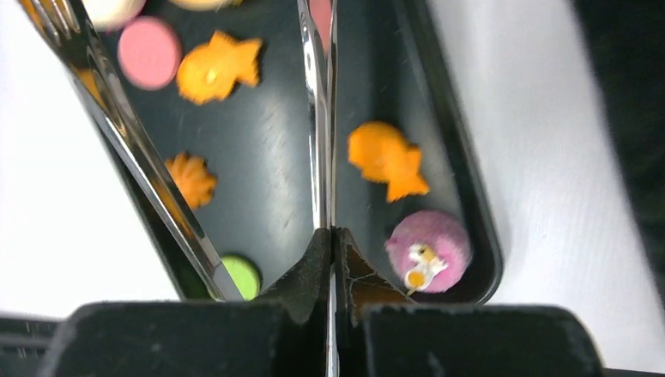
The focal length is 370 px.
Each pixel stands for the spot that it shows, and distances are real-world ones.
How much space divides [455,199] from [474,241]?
0.03 meters

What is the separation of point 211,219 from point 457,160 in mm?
192

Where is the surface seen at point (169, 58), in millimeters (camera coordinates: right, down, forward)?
(-114, -91, 261)

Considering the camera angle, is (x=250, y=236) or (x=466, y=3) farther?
(x=250, y=236)

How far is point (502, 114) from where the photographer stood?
0.24m

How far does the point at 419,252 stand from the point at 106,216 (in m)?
0.26

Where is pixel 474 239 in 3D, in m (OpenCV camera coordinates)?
(0.098, 0.035, 0.254)

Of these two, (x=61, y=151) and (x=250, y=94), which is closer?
(x=250, y=94)

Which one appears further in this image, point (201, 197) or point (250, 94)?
point (201, 197)

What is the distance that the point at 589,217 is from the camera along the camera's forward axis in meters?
0.24

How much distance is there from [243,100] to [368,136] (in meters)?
0.09

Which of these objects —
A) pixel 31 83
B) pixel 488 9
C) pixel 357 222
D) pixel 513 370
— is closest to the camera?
pixel 513 370

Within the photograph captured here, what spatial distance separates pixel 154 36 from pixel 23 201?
0.661 feet

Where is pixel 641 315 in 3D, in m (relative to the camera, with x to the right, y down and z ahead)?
(0.217, 0.089, 0.255)

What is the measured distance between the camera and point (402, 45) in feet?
0.78

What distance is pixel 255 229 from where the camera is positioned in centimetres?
29.2

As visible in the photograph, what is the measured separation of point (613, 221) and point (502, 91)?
0.379 feet

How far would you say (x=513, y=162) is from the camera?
244mm

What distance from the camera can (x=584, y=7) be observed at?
207 millimetres

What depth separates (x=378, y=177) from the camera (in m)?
0.25

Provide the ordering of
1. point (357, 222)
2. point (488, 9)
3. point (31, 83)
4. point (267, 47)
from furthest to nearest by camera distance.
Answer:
point (31, 83), point (357, 222), point (267, 47), point (488, 9)

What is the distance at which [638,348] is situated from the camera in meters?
0.26

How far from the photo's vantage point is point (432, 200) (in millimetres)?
259
